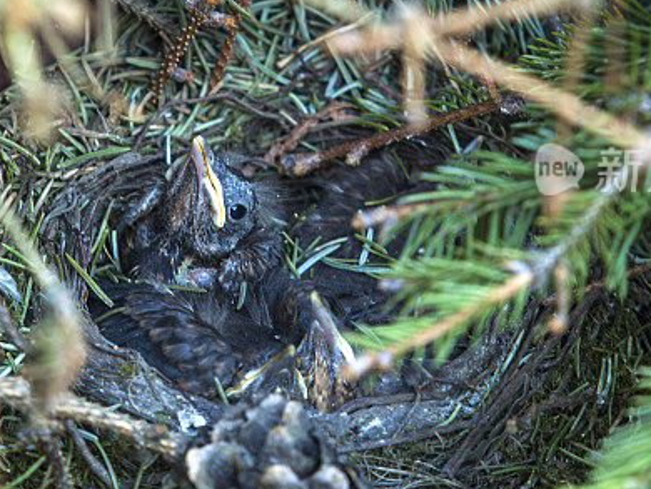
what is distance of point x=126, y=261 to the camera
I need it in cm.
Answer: 25.7
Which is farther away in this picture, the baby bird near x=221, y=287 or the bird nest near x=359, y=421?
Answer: baby bird
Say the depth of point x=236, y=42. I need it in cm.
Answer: 25.3
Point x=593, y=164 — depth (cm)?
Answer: 15.1
